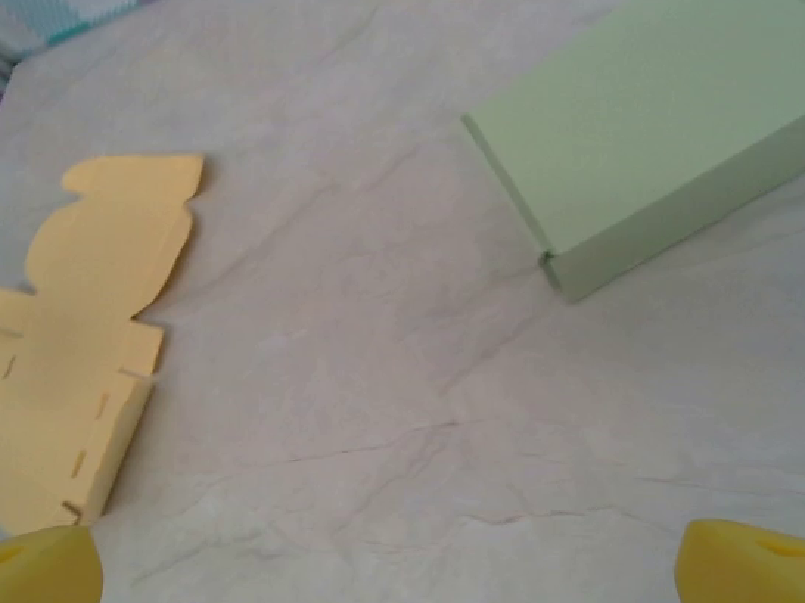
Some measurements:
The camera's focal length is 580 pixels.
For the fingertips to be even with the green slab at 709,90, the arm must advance 20 centimetres.
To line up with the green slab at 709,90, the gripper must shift right.
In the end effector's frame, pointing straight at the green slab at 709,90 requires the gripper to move up.
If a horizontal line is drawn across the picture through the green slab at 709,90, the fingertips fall below it.
